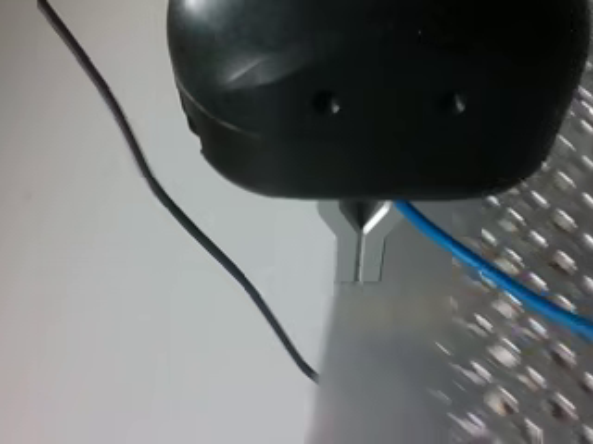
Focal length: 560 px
### Let me know the depth of the spot at (308, 258).
[A] 40.7 centimeters [B] 26.0 centimeters
[B]

### Please report the distance between the lens and the spot at (566, 185).
[A] 24.3 centimeters [B] 40.4 centimeters [C] 67.1 centimeters
[A]

### Distance of the spot at (169, 261) from the lens?
[A] 8.2 centimeters [B] 28.1 centimeters [C] 12.4 centimeters [D] 18.7 centimeters
[B]

### Need depth of the spot at (291, 278) from the camera.
[A] 143.1 centimeters [B] 80.8 centimeters [C] 25.8 centimeters [D] 45.6 centimeters
[C]

### Tell me the distance between the camera and the spot at (410, 357).
[A] 12.9 centimeters [B] 22.2 centimeters [C] 38.1 centimeters [D] 65.4 centimeters
[B]

